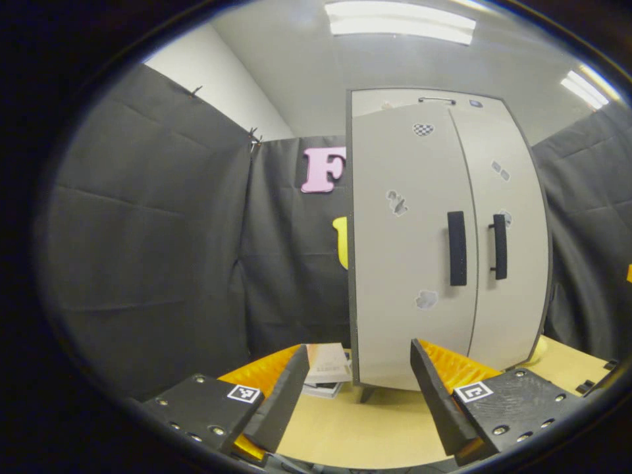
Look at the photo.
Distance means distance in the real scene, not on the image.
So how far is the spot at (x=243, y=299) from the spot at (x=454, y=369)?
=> It comes to 1212 mm.
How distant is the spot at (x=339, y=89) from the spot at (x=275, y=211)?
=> It's about 2010 mm.
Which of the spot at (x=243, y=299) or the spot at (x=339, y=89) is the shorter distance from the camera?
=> I'd say the spot at (x=243, y=299).
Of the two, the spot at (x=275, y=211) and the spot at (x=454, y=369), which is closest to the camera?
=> It looks like the spot at (x=454, y=369) is nearer.
